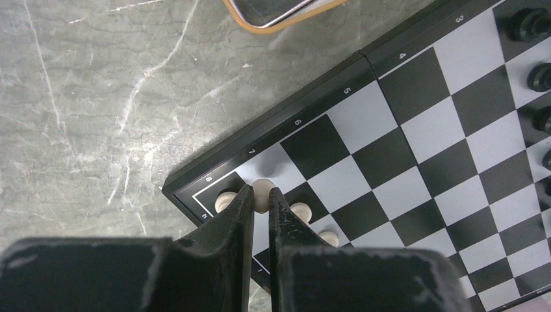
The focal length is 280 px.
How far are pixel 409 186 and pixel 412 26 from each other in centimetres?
9.7

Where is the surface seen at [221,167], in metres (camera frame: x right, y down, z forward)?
(-0.032, 0.006, 0.167)

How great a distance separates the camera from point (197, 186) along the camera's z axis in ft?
0.563

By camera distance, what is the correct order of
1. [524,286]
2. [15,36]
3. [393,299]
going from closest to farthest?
1. [393,299]
2. [15,36]
3. [524,286]

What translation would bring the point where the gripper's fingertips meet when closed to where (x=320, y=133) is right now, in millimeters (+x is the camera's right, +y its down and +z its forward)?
(32, -31, 13)

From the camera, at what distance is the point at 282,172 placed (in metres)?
0.172

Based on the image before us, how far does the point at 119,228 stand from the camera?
7.94 inches

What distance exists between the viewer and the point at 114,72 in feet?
0.505

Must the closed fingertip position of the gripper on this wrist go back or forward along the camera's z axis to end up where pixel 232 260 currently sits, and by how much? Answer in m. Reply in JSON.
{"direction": "back", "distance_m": 0.086}

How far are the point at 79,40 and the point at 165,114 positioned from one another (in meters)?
0.056

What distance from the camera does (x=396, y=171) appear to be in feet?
0.584

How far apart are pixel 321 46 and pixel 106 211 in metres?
0.179

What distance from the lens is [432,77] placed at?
0.153 metres

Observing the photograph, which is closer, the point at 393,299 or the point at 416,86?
the point at 393,299

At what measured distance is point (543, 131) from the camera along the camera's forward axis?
0.171 metres

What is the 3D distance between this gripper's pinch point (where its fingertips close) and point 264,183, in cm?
1.5

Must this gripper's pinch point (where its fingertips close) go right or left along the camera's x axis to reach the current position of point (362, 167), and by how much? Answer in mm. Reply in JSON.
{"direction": "right", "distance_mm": 61}

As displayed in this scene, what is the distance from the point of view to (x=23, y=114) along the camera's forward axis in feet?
0.525

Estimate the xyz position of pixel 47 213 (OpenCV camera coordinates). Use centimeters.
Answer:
(-15.7, 3.8, 19.2)

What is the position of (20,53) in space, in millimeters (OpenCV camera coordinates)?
(-134, -55, 146)

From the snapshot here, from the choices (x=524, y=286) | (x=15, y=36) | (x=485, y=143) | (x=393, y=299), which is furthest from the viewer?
(x=524, y=286)

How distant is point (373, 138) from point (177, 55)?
12.1 centimetres

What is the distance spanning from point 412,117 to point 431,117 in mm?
12

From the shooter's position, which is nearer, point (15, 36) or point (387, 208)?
point (15, 36)

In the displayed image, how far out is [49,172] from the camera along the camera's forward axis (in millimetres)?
178

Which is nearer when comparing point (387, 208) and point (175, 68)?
point (175, 68)

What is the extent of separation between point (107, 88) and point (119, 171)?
0.180ft
